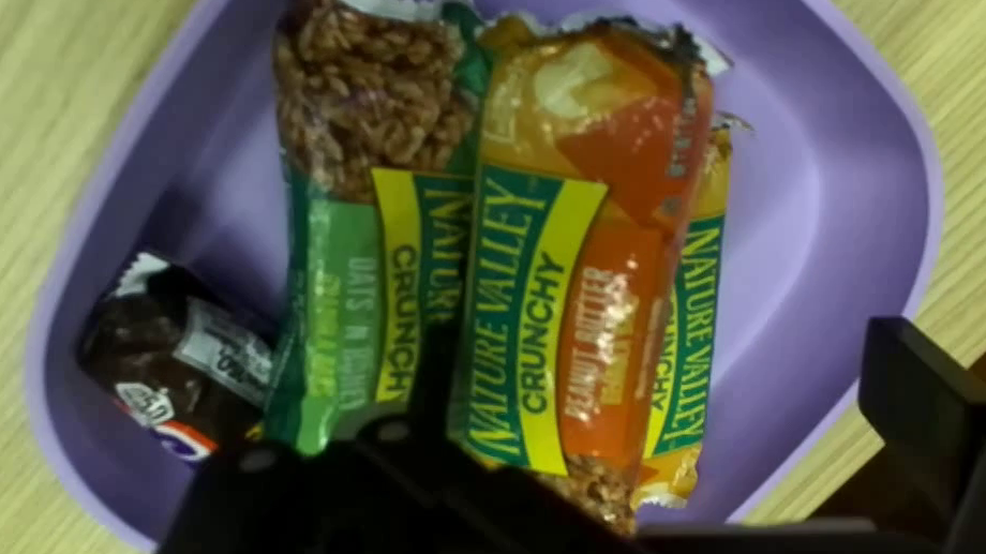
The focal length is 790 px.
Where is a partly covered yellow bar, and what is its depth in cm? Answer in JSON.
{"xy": [699, 319], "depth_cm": 18.1}
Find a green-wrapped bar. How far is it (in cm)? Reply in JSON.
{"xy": [338, 287], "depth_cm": 14.9}
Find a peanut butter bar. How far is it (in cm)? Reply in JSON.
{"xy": [623, 319], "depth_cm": 15.1}
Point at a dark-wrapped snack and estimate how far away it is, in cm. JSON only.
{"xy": [172, 352], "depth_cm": 15.4}
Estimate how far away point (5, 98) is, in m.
0.15
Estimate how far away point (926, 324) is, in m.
0.24
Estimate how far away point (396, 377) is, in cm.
15.8
